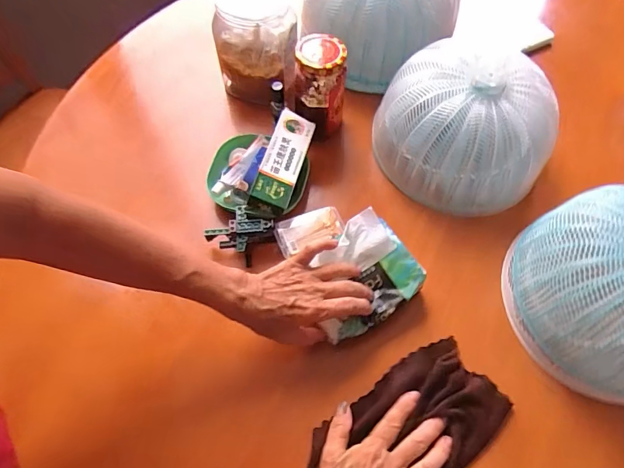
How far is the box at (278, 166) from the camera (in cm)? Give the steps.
Edges: (299, 115), (267, 203)
Real span ≈ 12.2 cm
Span in the image = √((299 − 267)² + (203 − 115)²) = 94 px
Focal length ≈ 420 px
Depth = focal length × real span ÷ span in the image = 420 × 12.2 ÷ 94 = 54.5 cm
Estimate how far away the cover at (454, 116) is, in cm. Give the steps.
Edges: (372, 127), (558, 127)
Real span ≈ 24.9 cm
Span in the image = 558 − 372 = 186 px
Depth = focal length × real span ÷ span in the image = 420 × 24.9 ÷ 186 = 56.2 cm
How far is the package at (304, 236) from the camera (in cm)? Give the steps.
Edges: (276, 241), (342, 220)
Real span ≈ 8.6 cm
Span in the image = √((342 − 276)² + (241 − 220)²) = 69 px
Depth = focal length × real span ÷ span in the image = 420 × 8.6 ÷ 69 = 52.3 cm
